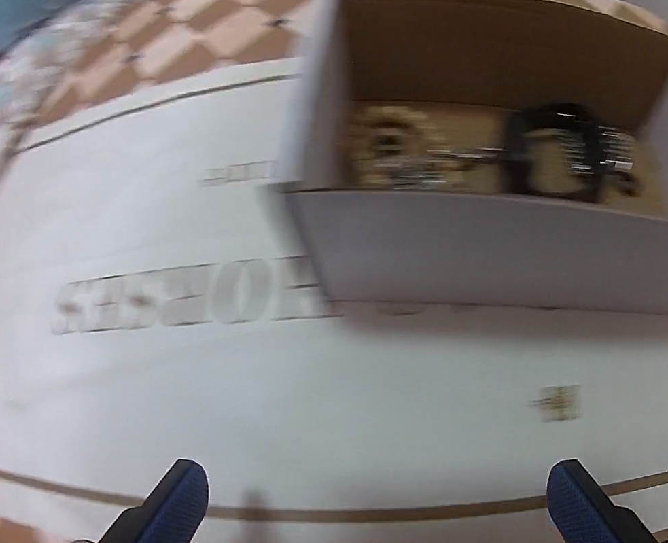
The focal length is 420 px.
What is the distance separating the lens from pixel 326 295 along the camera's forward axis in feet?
0.528

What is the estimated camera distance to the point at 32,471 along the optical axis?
0.147 metres

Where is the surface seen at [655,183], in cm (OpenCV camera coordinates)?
(16.9, -5.6, 17.3)

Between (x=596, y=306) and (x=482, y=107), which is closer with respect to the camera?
(x=596, y=306)

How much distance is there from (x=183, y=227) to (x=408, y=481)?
5.89 inches

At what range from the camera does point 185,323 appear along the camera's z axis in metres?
0.169

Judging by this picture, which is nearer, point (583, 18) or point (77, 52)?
point (583, 18)

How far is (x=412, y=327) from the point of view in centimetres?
15.5

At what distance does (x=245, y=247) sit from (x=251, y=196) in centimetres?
2.8

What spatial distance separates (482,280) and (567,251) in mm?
33

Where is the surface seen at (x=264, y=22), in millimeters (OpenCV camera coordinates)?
(-56, -191, 274)

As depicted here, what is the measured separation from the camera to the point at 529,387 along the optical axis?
13.9 centimetres

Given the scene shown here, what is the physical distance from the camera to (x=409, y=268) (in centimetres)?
13.4

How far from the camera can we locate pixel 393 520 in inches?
4.91

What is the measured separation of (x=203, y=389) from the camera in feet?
0.509

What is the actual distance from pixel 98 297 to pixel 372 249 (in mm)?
140

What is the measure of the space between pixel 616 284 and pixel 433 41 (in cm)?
13.5

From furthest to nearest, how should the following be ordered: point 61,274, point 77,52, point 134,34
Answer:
1. point 77,52
2. point 134,34
3. point 61,274

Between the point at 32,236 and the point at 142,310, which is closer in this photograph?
the point at 142,310

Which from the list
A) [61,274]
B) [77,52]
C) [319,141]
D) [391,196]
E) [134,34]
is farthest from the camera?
[77,52]

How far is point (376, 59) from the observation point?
0.187m

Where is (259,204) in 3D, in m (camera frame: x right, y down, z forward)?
(-0.034, -0.031, 0.191)

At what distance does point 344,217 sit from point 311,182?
18 millimetres
